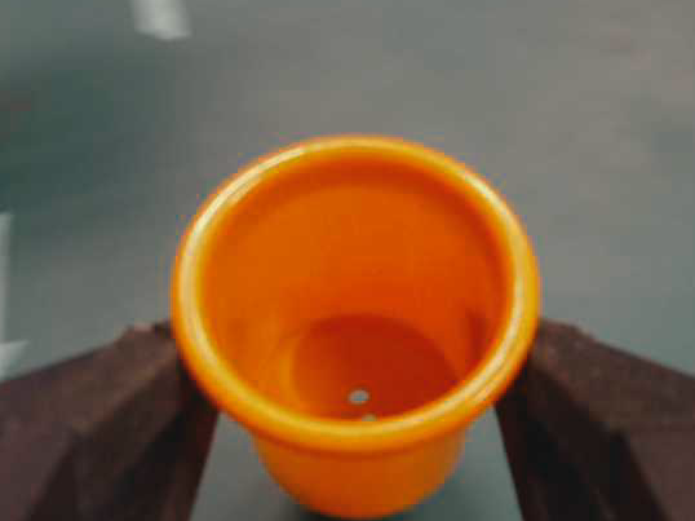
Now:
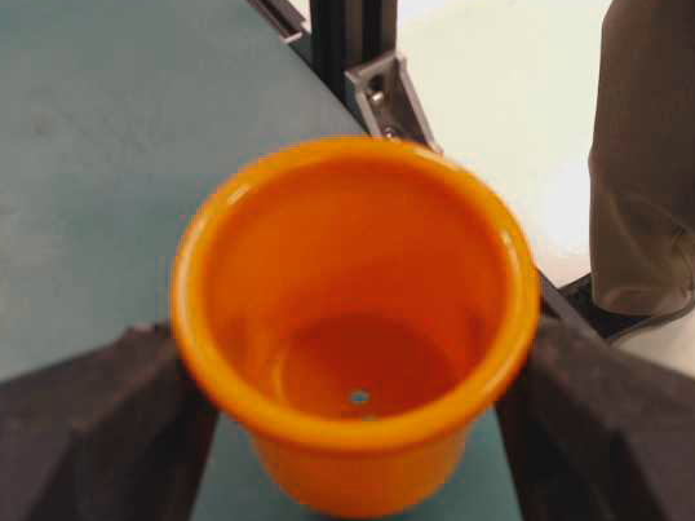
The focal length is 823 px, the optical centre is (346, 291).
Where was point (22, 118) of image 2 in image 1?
[569, 45]
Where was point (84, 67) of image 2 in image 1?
[625, 10]
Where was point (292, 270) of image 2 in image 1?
moved
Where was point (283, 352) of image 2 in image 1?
moved
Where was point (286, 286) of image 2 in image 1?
moved
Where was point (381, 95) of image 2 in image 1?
out of view
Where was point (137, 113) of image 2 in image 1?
[684, 57]
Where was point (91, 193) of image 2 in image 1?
[645, 120]
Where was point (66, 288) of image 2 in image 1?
[631, 198]
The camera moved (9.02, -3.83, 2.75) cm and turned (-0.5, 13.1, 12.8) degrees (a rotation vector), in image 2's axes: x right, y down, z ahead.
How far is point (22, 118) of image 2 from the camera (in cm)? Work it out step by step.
Match in image 1: (569, 45)
Lens distortion: small
With the camera's turn undone = (569, 45) rotated by (0.5, -13.1, -12.8) degrees = (319, 22)
Parallax in x = 319 - 22 = 297 px
Pixels from centre = 319 - 346 = -27 px
Depth = (focal length × move right - pixels from centre × move ahead) / parallax = (823 × 9.02 - (-27) × 2.75) / 297 = (7423.46 - (-74.25)) / 297 = 7497.71 / 297 = 25.2 cm
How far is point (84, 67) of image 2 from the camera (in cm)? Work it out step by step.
Match in image 1: (625, 10)
Lens distortion: small
With the camera's turn undone = (625, 10) rotated by (0.5, -13.1, -12.8) degrees = (363, -19)
Parallax in x = 363 - 84 = 279 px
Pixels from centre = 363 - 346 = 17 px
Depth = (focal length × move right - pixels from centre × move ahead) / parallax = (823 × 9.02 - 17 × 2.75) / 279 = (7423.46 - 46.75) / 279 = 7376.71 / 279 = 26.4 cm
